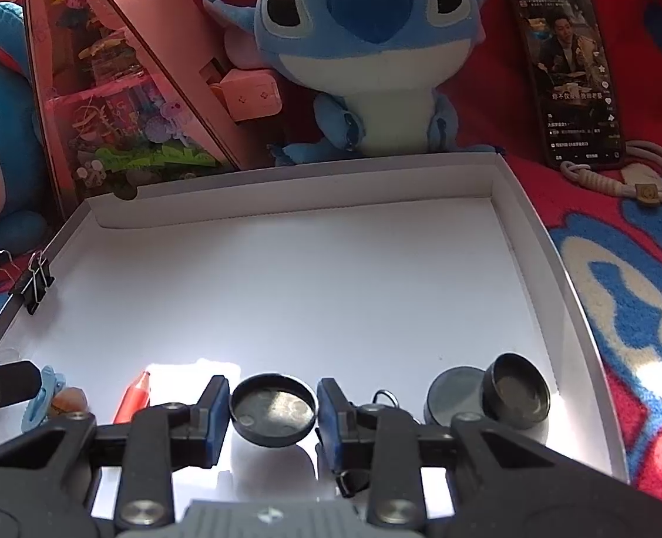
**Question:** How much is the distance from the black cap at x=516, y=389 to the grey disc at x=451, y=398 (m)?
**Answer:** About 0.028 m

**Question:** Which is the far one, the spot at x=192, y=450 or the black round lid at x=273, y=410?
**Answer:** The black round lid at x=273, y=410

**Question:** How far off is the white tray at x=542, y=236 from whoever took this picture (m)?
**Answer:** About 0.200 m

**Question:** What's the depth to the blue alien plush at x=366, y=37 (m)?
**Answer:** About 0.220 m

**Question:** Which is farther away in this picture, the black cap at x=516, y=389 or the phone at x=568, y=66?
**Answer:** The phone

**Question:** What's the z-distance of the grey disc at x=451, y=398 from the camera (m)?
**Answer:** About 0.168 m

